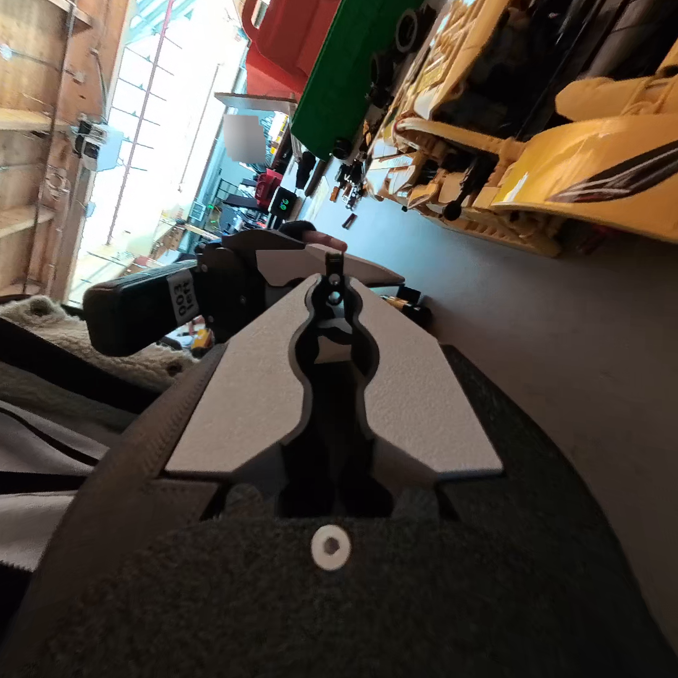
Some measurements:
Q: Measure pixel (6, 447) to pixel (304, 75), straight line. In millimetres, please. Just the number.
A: 1111
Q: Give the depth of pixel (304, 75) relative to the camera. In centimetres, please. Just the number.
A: 94.3
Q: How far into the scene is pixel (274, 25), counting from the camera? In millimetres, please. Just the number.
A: 869
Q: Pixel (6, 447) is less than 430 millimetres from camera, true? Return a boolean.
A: true
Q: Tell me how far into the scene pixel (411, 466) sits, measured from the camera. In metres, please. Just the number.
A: 0.067
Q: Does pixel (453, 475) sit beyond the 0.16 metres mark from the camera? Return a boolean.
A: false
